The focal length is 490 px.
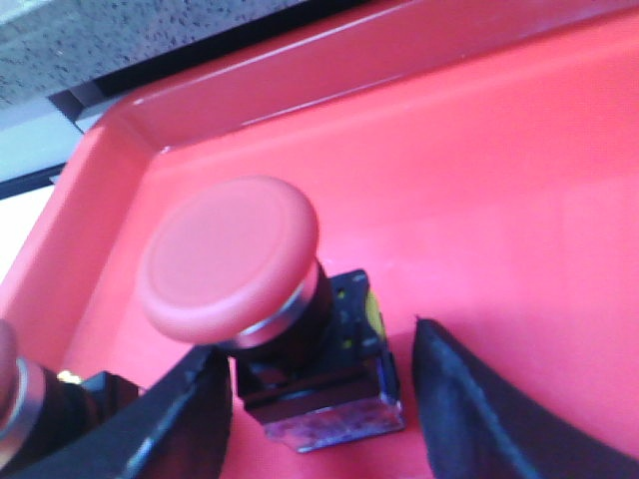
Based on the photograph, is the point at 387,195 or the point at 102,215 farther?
the point at 102,215

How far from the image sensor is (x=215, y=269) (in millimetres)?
90

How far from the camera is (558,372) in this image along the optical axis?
0.13 meters

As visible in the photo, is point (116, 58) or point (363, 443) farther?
point (116, 58)

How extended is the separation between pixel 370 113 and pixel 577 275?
4.67 inches

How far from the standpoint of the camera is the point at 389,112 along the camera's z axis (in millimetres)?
224

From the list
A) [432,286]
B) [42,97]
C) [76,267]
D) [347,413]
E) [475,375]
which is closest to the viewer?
[475,375]

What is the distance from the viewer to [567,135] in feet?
0.58

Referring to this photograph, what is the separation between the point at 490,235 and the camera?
0.17 m

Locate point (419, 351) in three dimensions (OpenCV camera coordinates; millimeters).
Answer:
(23, 27, 109)

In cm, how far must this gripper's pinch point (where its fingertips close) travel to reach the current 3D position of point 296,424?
1.8

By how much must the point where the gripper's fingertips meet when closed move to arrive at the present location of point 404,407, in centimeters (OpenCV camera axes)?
(2.2, 1.9, 2.4)

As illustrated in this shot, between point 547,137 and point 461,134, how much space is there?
0.104 feet

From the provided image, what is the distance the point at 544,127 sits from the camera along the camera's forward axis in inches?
7.25

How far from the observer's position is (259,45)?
0.24 m

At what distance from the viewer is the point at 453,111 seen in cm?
20.8

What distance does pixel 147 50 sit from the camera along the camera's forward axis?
0.722ft

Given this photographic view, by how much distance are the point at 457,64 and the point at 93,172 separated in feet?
0.60

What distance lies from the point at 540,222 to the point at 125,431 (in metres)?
0.14

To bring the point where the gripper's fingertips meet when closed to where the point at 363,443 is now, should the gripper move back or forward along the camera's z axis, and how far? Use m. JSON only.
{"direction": "forward", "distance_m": 0.023}

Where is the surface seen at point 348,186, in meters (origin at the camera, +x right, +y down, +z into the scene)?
(0.014, -0.018, 0.207)

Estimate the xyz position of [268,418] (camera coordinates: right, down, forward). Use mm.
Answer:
(-11, 45, 115)

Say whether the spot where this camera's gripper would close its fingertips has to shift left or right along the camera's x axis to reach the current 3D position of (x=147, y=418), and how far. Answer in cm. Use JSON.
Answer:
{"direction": "left", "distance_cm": 2.9}

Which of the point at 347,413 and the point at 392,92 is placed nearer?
the point at 347,413

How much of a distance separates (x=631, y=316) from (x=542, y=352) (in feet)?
0.08

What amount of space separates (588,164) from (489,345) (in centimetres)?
7.3

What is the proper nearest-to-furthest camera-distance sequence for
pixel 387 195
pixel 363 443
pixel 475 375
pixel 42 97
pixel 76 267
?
pixel 475 375
pixel 363 443
pixel 387 195
pixel 76 267
pixel 42 97
